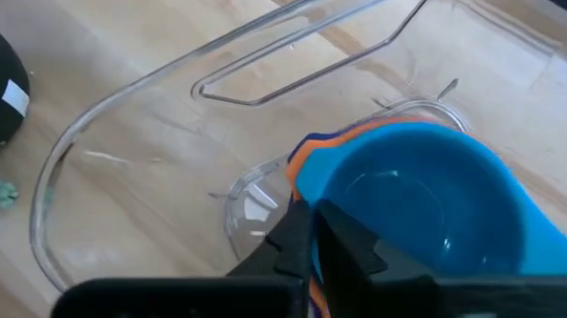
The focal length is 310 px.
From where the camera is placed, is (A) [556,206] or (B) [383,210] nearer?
(B) [383,210]

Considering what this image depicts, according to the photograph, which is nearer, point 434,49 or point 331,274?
point 331,274

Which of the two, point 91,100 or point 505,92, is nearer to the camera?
point 505,92

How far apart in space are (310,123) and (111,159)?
120mm

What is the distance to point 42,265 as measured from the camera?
0.591 feet

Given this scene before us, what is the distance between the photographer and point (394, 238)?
0.135m

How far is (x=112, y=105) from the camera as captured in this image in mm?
191

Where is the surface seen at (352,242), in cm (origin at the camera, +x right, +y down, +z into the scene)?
(1.6, 2.0, 7.3)

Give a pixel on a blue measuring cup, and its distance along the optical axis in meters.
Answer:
[424,201], 0.134 meters

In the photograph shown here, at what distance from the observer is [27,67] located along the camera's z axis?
0.658 feet

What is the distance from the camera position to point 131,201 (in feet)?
0.593

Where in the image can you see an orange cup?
(303,159)

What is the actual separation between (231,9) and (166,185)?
0.115 meters

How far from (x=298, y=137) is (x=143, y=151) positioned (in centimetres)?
9.2

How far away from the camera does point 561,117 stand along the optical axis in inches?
6.45

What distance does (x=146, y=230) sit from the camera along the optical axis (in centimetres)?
17.7

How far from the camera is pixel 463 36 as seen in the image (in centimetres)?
17.5

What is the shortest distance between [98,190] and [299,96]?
13.1 cm

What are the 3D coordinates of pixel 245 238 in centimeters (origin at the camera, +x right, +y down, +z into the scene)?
(-2.1, 4.4, 17.1)
